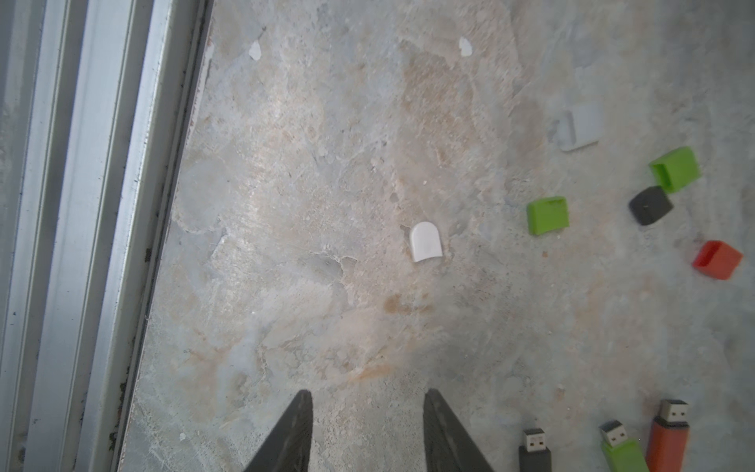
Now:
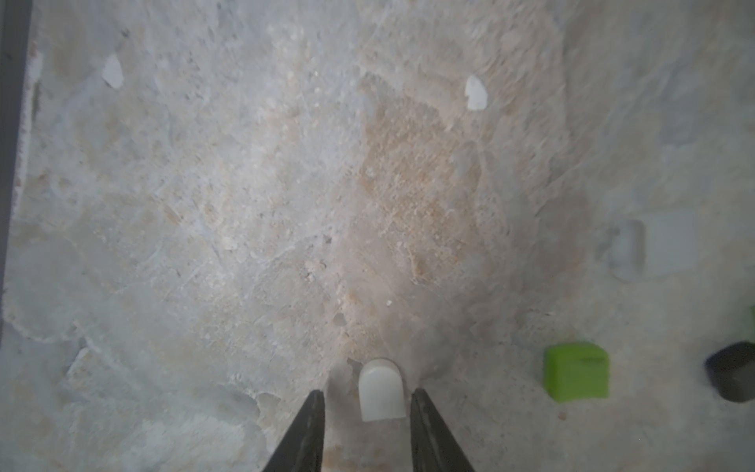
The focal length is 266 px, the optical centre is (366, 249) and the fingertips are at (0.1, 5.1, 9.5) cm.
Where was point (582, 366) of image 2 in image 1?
[549, 207]
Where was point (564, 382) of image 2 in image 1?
[540, 219]
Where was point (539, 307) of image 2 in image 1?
[519, 176]
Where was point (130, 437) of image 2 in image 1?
[252, 303]
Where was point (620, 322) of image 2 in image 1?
[570, 182]
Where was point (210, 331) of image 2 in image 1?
[310, 214]
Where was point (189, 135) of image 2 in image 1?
[299, 84]
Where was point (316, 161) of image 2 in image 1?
[375, 94]
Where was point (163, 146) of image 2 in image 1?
[283, 92]
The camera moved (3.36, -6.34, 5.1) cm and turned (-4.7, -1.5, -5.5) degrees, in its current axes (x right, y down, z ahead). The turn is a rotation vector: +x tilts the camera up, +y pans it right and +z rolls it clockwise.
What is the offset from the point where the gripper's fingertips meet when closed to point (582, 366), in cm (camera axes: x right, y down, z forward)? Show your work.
Match in image 1: (549, 207)
Lens distortion: small
With the camera's turn undone = (549, 207) rotated by (4.7, 1.5, 5.5) degrees = (566, 202)
Parallax in y = 202 - 366 = -164 px
Pixels from centre = 202 - 249 = -47 px
Depth = (focal length * move down - pixels from centre * move ahead) / parallax = (266 * (-6.34) - (-47) * 5.1) / (-164) = (-1686.44 - (-239.7)) / (-164) = -1446.74 / (-164) = 8.8 cm
Right of the camera ≈ 7.3 cm
Down from the camera ≈ 3.6 cm
From the fingertips = (right, down, depth) - fingertips = (7.3, 3.6, 8.8) - (0.1, 5.1, 9.5) = (7.2, -1.5, -0.7) cm
Is that point where the fingertips would close? no
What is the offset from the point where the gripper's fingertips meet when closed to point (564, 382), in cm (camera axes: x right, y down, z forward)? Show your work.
Match in image 1: (540, 219)
Lens distortion: small
With the camera's turn undone = (540, 219) rotated by (4.7, 1.5, 5.5) degrees = (555, 214)
Parallax in y = 214 - 382 = -168 px
Pixels from centre = 214 - 249 = -35 px
Depth = (focal length * move down - pixels from centre * move ahead) / parallax = (266 * (-6.34) - (-35) * 5.1) / (-168) = (-1686.44 - (-178.5)) / (-168) = -1507.94 / (-168) = 9.0 cm
Right of the camera ≈ 6.7 cm
Down from the camera ≈ 4.2 cm
From the fingertips = (right, down, depth) - fingertips = (6.7, 4.2, 9.0) - (0.1, 5.1, 9.5) = (6.6, -0.9, -0.5) cm
Is that point where the fingertips would close? no
